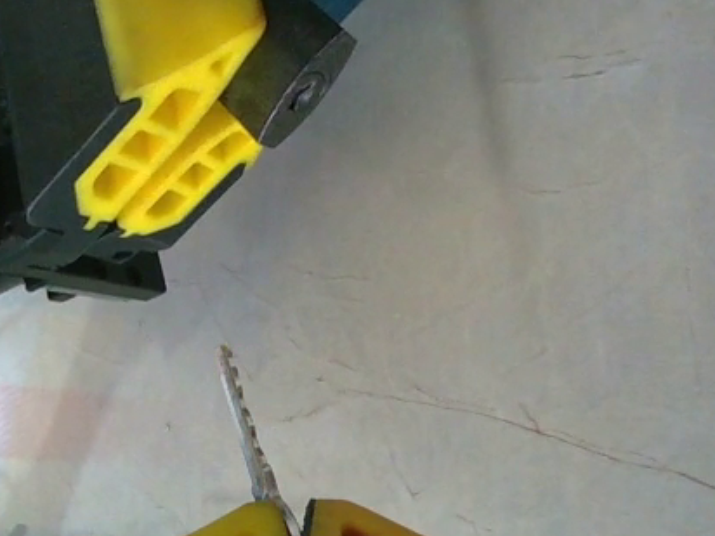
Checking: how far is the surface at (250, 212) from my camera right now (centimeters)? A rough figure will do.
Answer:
26 centimeters from the camera.
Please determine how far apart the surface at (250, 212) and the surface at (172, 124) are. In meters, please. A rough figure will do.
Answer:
approx 0.10 meters
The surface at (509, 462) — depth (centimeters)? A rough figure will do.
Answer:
Roughly 15 centimeters from the viewpoint.
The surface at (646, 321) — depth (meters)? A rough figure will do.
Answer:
0.14 meters from the camera.
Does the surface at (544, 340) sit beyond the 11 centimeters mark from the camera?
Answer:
Yep
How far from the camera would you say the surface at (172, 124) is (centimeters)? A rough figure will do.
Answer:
The depth is 16 centimeters.
